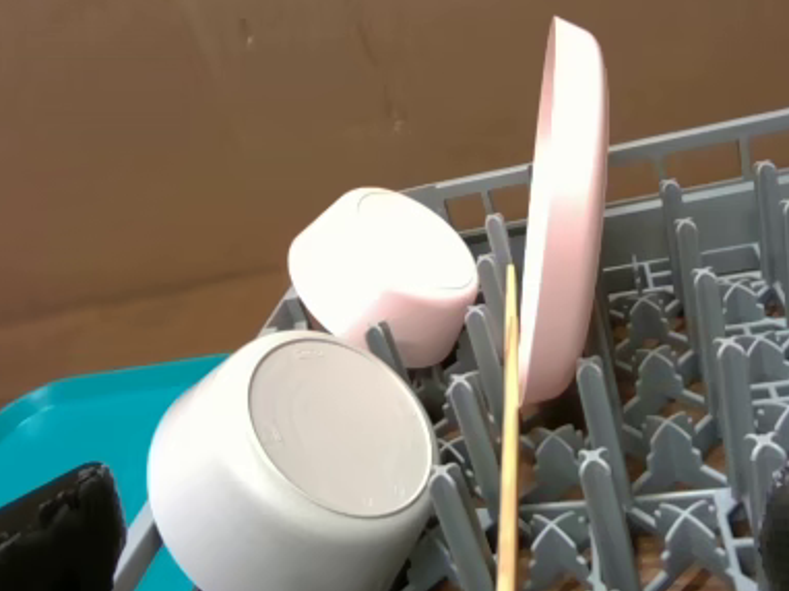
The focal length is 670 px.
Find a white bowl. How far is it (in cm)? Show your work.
Position in the image: (294, 441)
Endpoints: (174, 403), (408, 550)
Size in the image = √((408 − 174)² + (550 − 403)²) = 276 px
Physical size ≈ 10.6 cm
Depth = focal length × physical size ÷ size in the image = 670 × 10.6 ÷ 276 = 25.7 cm
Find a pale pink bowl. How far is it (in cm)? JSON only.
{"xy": [564, 213], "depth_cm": 23.8}
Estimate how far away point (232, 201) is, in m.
0.67
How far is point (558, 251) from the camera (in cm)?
23.9
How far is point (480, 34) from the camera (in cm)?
55.7
